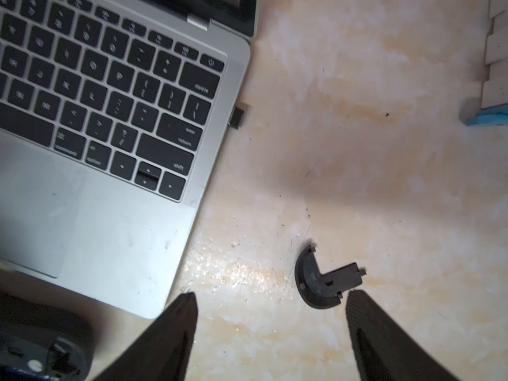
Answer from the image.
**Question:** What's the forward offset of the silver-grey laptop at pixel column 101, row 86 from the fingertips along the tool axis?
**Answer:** 10.1 cm

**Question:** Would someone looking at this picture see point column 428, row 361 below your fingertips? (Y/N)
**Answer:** Y

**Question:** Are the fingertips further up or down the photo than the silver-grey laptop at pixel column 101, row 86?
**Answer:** down

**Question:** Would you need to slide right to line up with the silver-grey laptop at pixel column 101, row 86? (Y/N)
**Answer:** N

